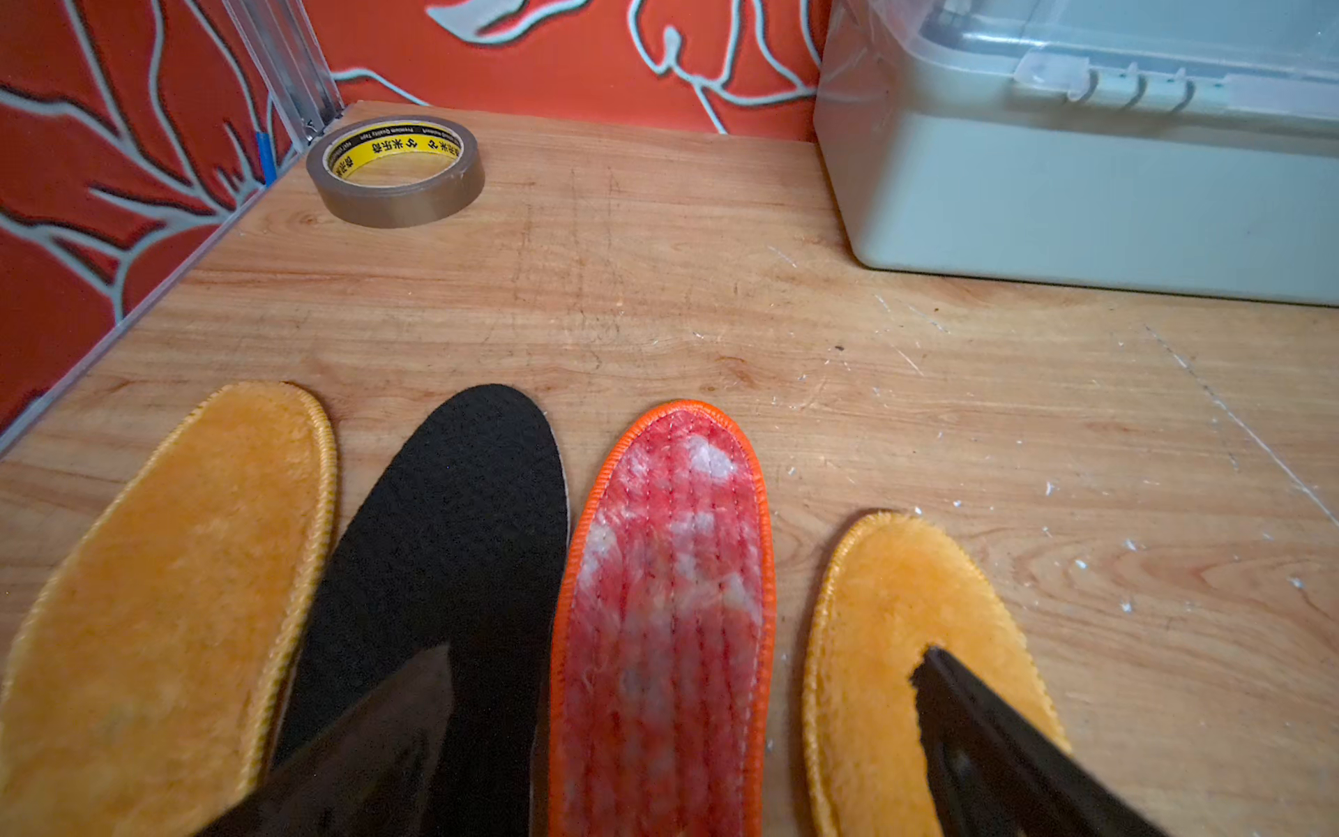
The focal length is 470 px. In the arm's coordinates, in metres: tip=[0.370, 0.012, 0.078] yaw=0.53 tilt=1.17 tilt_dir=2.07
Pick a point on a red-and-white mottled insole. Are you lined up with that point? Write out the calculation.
Red-and-white mottled insole: at (667, 602)
Spot straight below the gripper: (663, 720)
Offset right in the picture ≈ 0.002 m
Offset up in the picture ≈ 0.033 m
Picture right, in the arm's axes = (cos(yaw), sin(yaw)) = (cos(0.53), sin(0.53)) = (0.863, 0.506)
Picture up, in the arm's axes = (-sin(yaw), cos(yaw)) = (-0.506, 0.863)
Move = offset right × picture right + offset up × picture up = 0.002 × (0.863, 0.506) + 0.033 × (-0.506, 0.863) = (-0.015, 0.029) m
Goal = tip + move = (0.370, 0.012) + (-0.015, 0.029) = (0.355, 0.041) m
Length of the move = √((-0.015)² + 0.029²) = 0.033 m
Lined up (within 0.02 m)? 0.033 ≥ 0.02, so no
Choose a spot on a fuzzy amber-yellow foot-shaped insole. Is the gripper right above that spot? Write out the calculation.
Fuzzy amber-yellow foot-shaped insole: at (160, 632)
Spot straight below the gripper: (663, 720)
Offset right in the picture ≈ -0.156 m
Offset up in the picture ≈ 0.020 m
Picture right, in the arm's axes = (cos(yaw), sin(yaw)) = (cos(0.53), sin(0.53)) = (0.863, 0.506)
Picture up, in the arm's axes = (-sin(yaw), cos(yaw)) = (-0.506, 0.863)
Move = offset right × picture right + offset up × picture up = -0.156 × (0.863, 0.506) + 0.020 × (-0.506, 0.863) = (-0.145, -0.062) m
Goal = tip + move = (0.370, 0.012) + (-0.145, -0.062) = (0.225, -0.050) m
Length of the move = √((-0.145)² + (-0.062)²) = 0.158 m
Lined up (within 0.02 m)? 0.158 ≥ 0.02, so no
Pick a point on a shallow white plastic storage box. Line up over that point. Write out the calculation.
Shallow white plastic storage box: at (1048, 141)
Spot straight below the gripper: (663, 720)
Offset right in the picture ≈ 0.164 m
Offset up in the picture ≈ 0.196 m
Picture right, in the arm's axes = (cos(yaw), sin(yaw)) = (cos(0.53), sin(0.53)) = (0.863, 0.506)
Picture up, in the arm's axes = (-sin(yaw), cos(yaw)) = (-0.506, 0.863)
Move = offset right × picture right + offset up × picture up = 0.164 × (0.863, 0.506) + 0.196 × (-0.506, 0.863) = (0.042, 0.252) m
Goal = tip + move = (0.370, 0.012) + (0.042, 0.252) = (0.412, 0.264) m
Length of the move = √(0.042² + 0.252²) = 0.255 m
Lined up before moving (within 0.02 m)? 0.255 ≥ 0.02, so no
